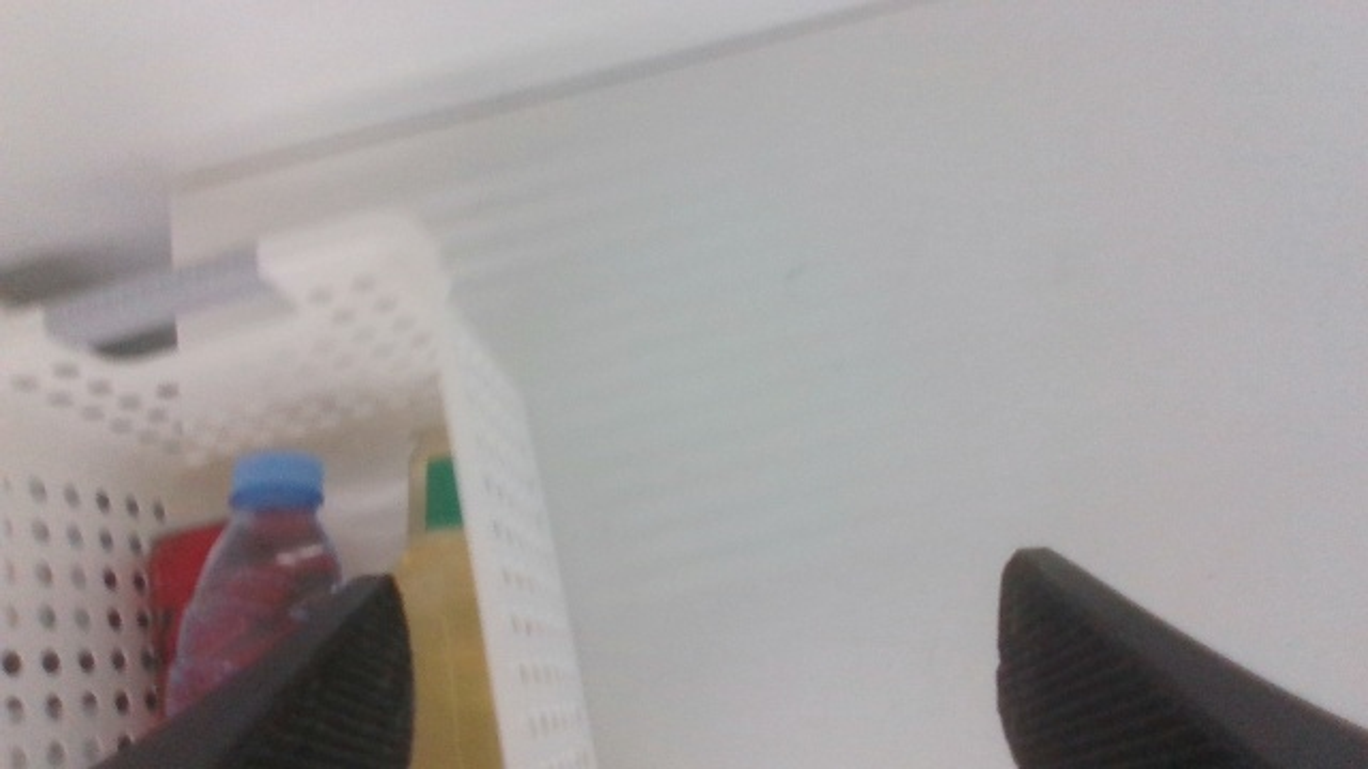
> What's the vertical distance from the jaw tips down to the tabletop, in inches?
11.3 inches
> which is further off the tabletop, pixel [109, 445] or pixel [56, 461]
pixel [56, 461]
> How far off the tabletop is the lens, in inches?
16.1 inches
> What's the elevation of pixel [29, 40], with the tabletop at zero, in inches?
5.0 inches
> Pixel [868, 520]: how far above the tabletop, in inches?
0.0 inches
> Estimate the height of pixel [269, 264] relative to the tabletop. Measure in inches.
5.6 inches
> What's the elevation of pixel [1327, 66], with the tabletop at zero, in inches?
0.0 inches
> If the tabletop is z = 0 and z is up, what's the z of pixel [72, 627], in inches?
3.8 inches
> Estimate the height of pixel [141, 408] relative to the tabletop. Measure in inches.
3.5 inches
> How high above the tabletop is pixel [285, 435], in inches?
1.1 inches
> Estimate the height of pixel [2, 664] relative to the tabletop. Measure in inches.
4.9 inches
